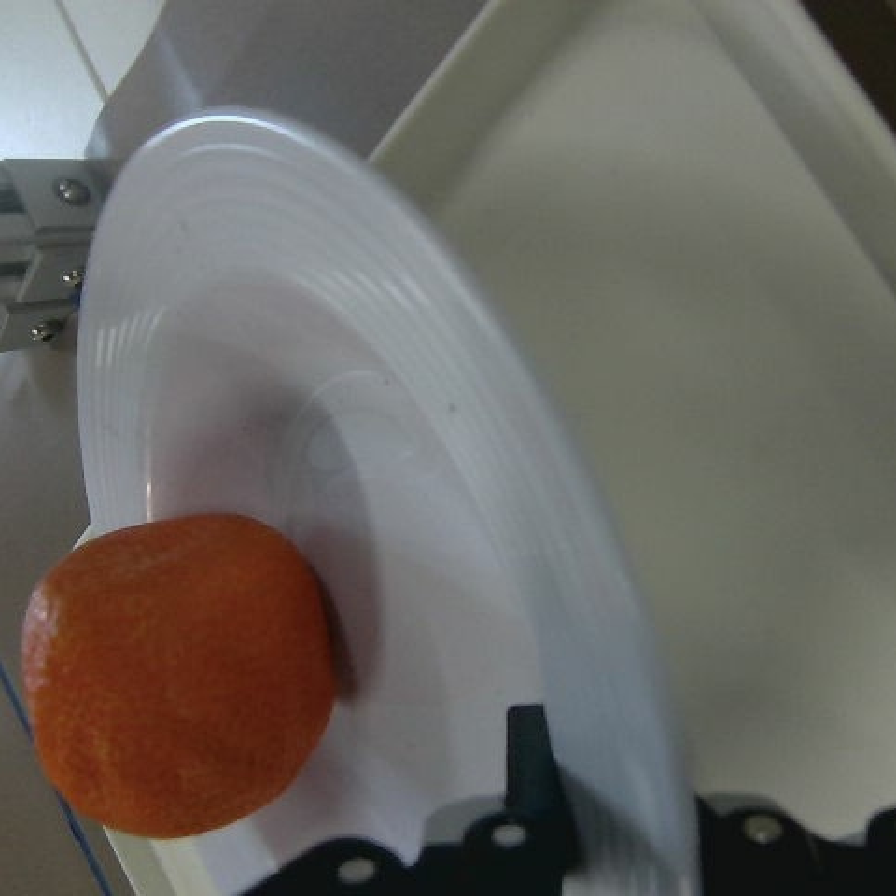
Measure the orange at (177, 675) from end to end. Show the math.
Physical size ≈ 6.8 cm
Opposite edges: (154, 524), (202, 832)
Size in pixels = √((202 - 154)² + (832 - 524)²) = 312 px
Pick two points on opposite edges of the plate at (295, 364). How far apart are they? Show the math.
Physical size ≈ 11.2 cm
Opposite edges: (220, 112), (445, 804)
Size in pixels = √((445 - 220)² + (804 - 112)²) = 728 px
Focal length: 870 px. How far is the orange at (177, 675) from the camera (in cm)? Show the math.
Depth = focal length × physical size / size in pixels = 870 × 6.8 / 312 = 19.0 cm
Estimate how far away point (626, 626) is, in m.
0.101
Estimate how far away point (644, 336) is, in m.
0.165
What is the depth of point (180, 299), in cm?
18.3
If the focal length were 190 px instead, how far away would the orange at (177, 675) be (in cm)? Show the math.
Depth = focal length × physical size / size in pixels = 190 × 6.8 / 312 = 4.1 cm
